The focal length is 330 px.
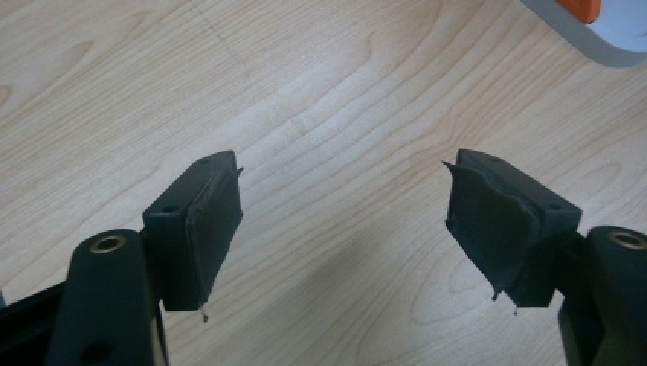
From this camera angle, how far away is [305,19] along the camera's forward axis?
191 mm

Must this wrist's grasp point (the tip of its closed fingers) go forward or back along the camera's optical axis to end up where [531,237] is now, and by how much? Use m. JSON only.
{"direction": "back", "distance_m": 0.035}

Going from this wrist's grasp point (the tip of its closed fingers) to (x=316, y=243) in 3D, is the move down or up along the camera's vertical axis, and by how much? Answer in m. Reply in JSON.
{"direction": "down", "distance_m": 0.032}

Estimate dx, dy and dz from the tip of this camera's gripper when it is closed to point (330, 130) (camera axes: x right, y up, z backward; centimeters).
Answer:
(-0.1, 2.2, -6.2)

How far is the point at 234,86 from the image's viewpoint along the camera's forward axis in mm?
180

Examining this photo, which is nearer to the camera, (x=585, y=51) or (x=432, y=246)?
(x=432, y=246)

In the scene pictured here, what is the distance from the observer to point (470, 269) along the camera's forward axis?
0.484 feet

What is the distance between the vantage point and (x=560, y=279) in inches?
2.84

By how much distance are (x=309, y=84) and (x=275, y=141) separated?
37 mm

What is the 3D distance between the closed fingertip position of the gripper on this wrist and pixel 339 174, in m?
0.055

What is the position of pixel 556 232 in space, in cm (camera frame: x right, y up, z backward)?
(5.1, -1.1, -7.2)

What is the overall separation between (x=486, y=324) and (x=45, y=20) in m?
0.290

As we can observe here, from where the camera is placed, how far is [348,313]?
0.473 ft

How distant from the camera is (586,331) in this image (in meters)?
0.062

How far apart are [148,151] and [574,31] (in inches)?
9.20

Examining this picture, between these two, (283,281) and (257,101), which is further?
(257,101)

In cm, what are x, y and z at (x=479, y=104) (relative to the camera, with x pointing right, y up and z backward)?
(8.1, 4.1, -17.1)

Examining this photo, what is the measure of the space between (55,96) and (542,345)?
270mm

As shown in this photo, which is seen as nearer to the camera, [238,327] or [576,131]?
[238,327]

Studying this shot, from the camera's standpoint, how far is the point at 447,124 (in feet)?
0.553

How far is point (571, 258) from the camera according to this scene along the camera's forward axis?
0.228 feet

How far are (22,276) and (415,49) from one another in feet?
0.743

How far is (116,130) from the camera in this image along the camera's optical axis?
0.174 m

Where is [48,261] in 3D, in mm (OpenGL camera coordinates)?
(-130, -37, -155)

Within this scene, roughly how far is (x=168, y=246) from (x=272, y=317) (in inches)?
3.37
